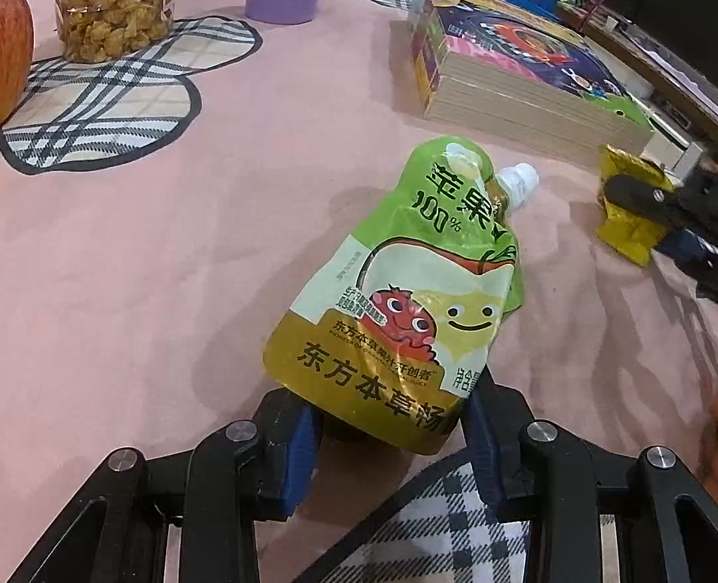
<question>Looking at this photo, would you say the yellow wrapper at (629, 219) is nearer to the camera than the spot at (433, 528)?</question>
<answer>No</answer>
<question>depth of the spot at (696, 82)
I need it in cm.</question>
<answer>That's 88.5 cm.</answer>
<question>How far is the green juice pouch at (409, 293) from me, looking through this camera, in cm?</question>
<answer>10.9 cm.</answer>
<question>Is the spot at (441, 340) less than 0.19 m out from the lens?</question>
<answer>Yes</answer>
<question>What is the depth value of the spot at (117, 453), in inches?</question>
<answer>Its depth is about 2.9 in.</answer>
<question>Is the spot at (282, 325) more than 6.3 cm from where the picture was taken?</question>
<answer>Yes</answer>
